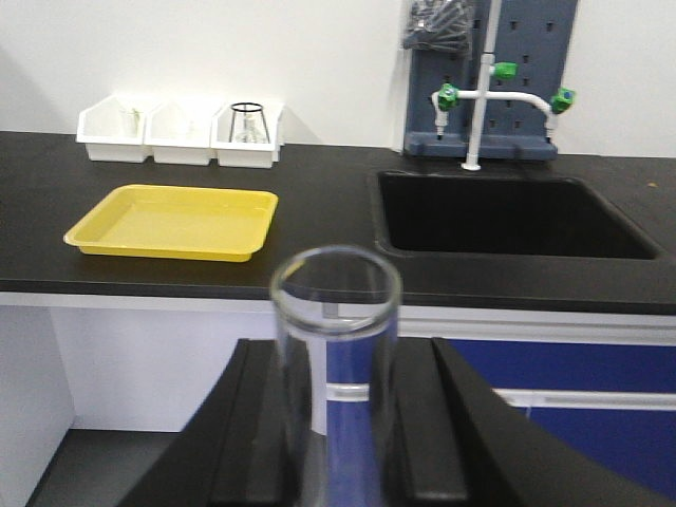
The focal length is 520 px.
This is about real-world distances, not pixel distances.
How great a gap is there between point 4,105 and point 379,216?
111.2 cm

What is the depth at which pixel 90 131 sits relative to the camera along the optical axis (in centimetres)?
128.8

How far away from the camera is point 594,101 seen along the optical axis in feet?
4.70

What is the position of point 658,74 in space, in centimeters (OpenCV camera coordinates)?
(85.2, -43.7, 140.0)

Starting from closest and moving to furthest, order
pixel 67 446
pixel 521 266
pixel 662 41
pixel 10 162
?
pixel 521 266 → pixel 10 162 → pixel 662 41 → pixel 67 446

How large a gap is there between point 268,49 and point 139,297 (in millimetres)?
816

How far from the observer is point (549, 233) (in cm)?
135.1

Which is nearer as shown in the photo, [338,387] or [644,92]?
[338,387]

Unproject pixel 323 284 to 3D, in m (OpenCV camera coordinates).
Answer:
(-0.003, 0.010, 0.115)

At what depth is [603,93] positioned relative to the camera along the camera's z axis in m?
1.42

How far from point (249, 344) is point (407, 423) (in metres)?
0.04

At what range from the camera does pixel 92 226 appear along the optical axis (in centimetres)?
93.7

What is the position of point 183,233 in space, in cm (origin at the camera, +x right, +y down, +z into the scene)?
(-28.7, -0.8, 97.0)

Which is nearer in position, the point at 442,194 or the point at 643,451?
the point at 643,451

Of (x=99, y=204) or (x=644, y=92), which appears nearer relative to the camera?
(x=99, y=204)

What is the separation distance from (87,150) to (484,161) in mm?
1038

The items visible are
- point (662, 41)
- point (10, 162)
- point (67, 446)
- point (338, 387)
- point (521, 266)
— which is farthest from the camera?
point (67, 446)

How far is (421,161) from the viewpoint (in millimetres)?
1387

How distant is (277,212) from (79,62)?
0.76 metres

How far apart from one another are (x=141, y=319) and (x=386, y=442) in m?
1.31

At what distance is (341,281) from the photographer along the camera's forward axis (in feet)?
0.38

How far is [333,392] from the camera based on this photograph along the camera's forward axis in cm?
10.0

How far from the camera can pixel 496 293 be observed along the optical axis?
0.84 m
